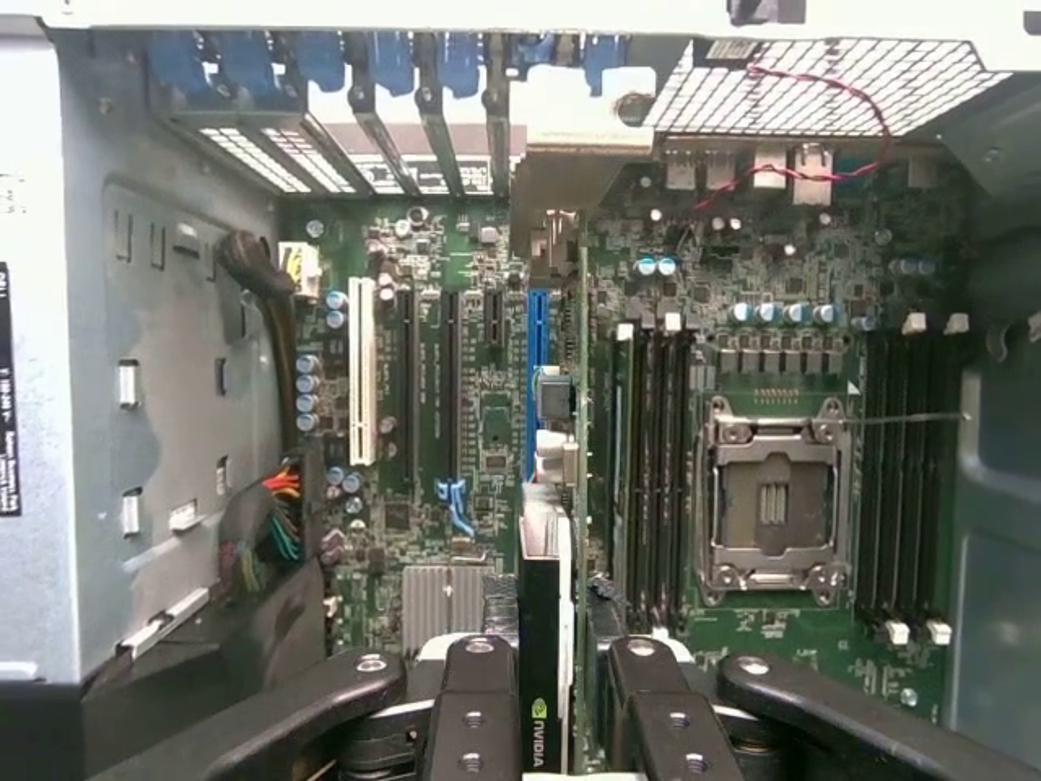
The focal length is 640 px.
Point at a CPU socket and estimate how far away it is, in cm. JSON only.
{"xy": [775, 472], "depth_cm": 30.9}
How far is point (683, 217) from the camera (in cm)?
30.1
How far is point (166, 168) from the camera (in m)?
0.20
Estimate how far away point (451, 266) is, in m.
0.30
